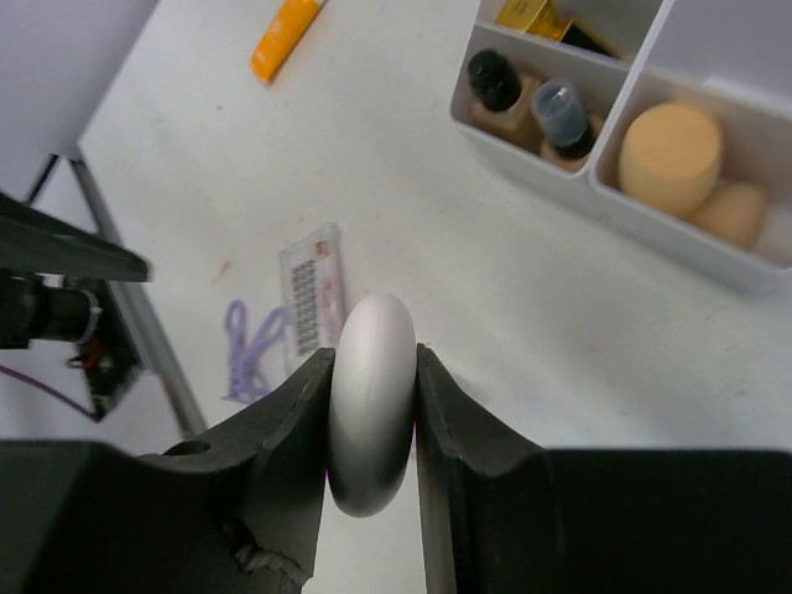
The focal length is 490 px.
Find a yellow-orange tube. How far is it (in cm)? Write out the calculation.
Location: (279, 37)
Edges: (271, 24), (296, 42)
Size in pixels = sqrt((296 - 271)^2 + (42 - 24)^2) = 31 px
Real size ≈ 3.0 cm
Distance from the camera = focal length * real size / size in pixels = 490 * 3.0 / 31 = 47.4 cm
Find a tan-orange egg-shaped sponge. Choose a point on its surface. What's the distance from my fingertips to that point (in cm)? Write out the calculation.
Where the fingertips would meet: pixel (375, 358), depth ≈ 14.9 cm
Tan-orange egg-shaped sponge: pixel (672, 149), depth ≈ 21.1 cm
Forward = object depth - fingertip depth = 21.1 - 14.9 = 6.2 cm
Right of the fingertips ≈ 12.8 cm
Down from the fingertips ≈ -8.5 cm
Distance = sqrt(forward^2 + right^2 + down^2) = sqrt(6.2^2 + 12.8^2 + (-8.5)^2) = 16.6 cm
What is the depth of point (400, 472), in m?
0.110
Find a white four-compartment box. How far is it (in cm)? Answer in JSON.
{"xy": [719, 56], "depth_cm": 22.1}
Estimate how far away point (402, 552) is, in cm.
33.0
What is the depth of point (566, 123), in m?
0.226
